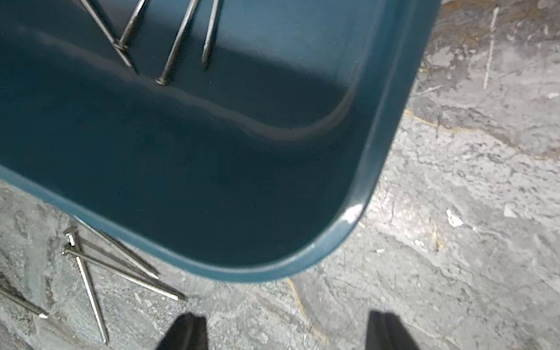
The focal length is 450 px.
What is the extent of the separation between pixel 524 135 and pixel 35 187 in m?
0.200

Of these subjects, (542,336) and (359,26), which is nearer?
(359,26)

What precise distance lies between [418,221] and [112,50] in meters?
0.168

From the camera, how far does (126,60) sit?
0.214 metres

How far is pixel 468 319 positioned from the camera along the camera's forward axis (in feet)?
0.782

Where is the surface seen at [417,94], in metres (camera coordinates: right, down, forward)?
(0.061, -0.034, 0.194)

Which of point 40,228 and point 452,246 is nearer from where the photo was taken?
point 452,246

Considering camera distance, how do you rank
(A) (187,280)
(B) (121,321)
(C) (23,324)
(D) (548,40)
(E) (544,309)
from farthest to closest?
1. (C) (23,324)
2. (B) (121,321)
3. (A) (187,280)
4. (E) (544,309)
5. (D) (548,40)

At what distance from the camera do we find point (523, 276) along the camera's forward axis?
8.51 inches

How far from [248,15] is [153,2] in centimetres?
4.6

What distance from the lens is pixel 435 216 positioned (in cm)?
21.9

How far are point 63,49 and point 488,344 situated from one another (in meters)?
0.253

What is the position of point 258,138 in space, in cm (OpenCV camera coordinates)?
(-1.0, -1.6, 20.6)

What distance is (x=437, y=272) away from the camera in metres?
0.233

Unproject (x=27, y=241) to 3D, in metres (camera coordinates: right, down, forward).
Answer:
(-0.175, 0.040, 0.336)

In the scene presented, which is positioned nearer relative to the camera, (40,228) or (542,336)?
(542,336)

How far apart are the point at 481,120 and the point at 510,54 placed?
29 millimetres

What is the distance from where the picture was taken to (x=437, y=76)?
18.8 centimetres

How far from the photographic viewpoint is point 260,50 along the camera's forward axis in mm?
192

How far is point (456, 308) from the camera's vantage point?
0.238m

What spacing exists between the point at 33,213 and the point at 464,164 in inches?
10.85

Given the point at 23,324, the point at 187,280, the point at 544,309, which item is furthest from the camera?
the point at 23,324

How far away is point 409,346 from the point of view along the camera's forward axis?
0.088 metres
